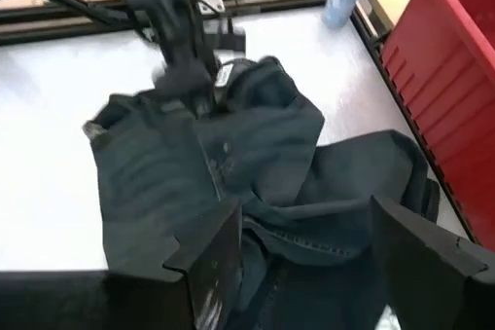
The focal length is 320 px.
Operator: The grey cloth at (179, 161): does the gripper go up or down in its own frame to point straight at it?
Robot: down
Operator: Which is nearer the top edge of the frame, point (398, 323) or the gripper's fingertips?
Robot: the gripper's fingertips
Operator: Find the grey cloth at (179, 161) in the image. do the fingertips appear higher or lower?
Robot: lower
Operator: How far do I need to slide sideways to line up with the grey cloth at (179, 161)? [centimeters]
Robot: left 14.6
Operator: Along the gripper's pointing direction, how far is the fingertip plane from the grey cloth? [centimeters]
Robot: 32.2
